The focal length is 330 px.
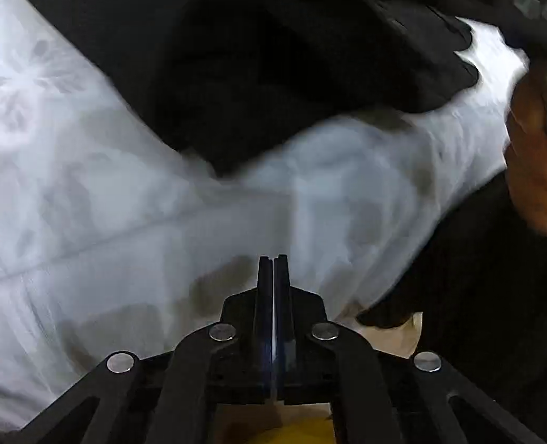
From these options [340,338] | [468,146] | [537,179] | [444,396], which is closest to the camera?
[444,396]

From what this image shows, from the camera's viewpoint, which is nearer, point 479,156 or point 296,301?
point 296,301

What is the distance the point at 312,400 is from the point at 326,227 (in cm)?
8.6

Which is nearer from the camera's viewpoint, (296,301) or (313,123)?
(296,301)

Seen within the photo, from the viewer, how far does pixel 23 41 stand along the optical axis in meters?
0.100

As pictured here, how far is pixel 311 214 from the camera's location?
0.468ft

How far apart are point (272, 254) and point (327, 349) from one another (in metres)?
0.056

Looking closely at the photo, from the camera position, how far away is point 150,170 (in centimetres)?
11.3

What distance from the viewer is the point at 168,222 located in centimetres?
11.1

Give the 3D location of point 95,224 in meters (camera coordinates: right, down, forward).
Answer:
(-0.060, 0.002, 0.099)

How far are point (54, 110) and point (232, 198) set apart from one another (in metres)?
0.081

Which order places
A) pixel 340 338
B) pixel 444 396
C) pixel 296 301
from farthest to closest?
pixel 296 301 → pixel 340 338 → pixel 444 396

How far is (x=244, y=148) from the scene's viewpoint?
0.132 metres

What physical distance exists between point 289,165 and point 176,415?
0.112 m

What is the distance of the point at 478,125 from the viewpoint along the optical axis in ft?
0.837

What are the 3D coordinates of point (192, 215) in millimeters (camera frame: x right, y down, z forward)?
(-29, -2, 116)

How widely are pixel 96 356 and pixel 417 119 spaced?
0.222 m

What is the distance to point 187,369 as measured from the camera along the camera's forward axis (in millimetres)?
68

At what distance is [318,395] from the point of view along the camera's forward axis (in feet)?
0.237

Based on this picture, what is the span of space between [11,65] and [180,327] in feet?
0.428

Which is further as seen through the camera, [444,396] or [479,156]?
[479,156]

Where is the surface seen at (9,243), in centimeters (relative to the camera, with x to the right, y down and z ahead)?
(-8.7, 1.0, 8.2)

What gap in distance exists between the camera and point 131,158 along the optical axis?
0.365 ft
